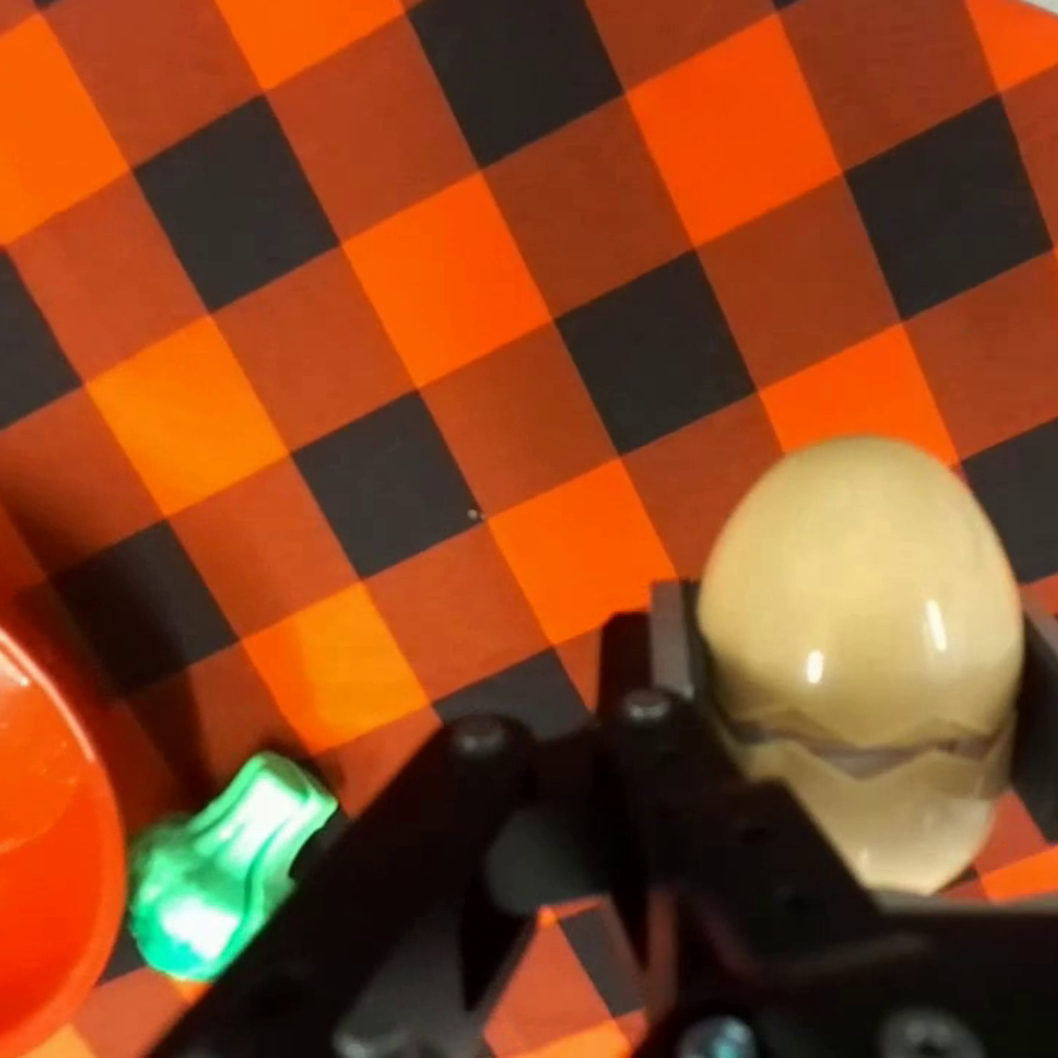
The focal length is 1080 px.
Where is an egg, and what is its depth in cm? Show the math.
Position in the image: (860, 559)
Opposite edges: (705, 641), (1019, 680)
Apparent size = sqrt((1019 - 705)^2 + (680 - 641)^2) = 316 px
Actual size ≈ 4.1 cm
Distance from the camera = focal length * actual size / apparent size = 1080 * 4.1 / 316 = 14.0 cm
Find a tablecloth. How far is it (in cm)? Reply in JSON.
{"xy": [441, 287], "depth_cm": 28.3}
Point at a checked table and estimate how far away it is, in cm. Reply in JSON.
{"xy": [573, 221], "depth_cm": 27.8}
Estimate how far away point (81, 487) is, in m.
0.30
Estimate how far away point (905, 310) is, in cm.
28.1
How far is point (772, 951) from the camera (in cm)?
8.3
